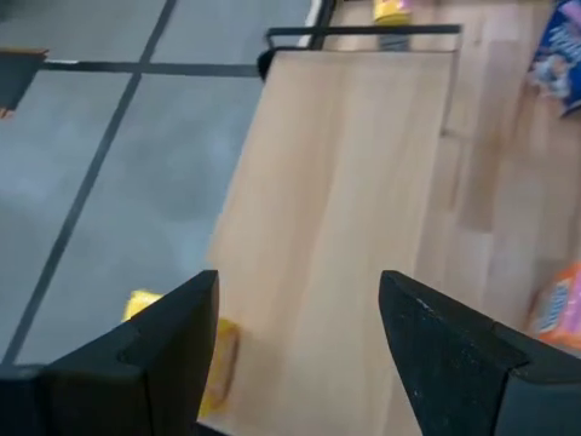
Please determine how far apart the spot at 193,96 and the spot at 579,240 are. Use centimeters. approximately 173.6 centimeters
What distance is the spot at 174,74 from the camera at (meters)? approximately 1.959 meters
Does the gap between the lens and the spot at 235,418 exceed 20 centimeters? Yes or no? yes
